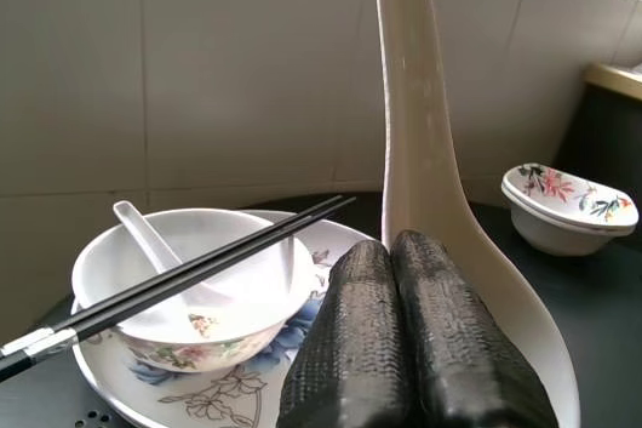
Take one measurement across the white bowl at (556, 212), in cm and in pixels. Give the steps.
Actual size ~ 11.0 cm
Endpoints: (505, 195), (623, 235)
Apparent size = sqrt((623 - 505)**2 + (235 - 195)**2) = 125 px
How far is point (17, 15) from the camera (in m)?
0.337
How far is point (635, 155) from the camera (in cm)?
59.1
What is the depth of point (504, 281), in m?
0.131
